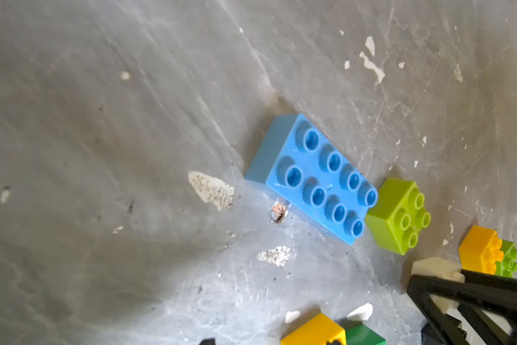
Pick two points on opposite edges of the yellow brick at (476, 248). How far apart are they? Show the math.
Physical size ~ 3.9 cm
Endpoints: (460, 244), (503, 255)
Size in pixels = sqrt((503 - 460)**2 + (255 - 244)**2) = 44 px
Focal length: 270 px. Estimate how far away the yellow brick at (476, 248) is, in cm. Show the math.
Depth = focal length * physical size / size in pixels = 270 * 3.9 / 44 = 23.9 cm
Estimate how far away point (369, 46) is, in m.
0.151
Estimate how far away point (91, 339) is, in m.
0.100
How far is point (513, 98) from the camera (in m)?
0.266
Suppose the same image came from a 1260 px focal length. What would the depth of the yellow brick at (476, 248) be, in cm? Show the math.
Depth = focal length * physical size / size in pixels = 1260 * 3.9 / 44 = 111.7 cm
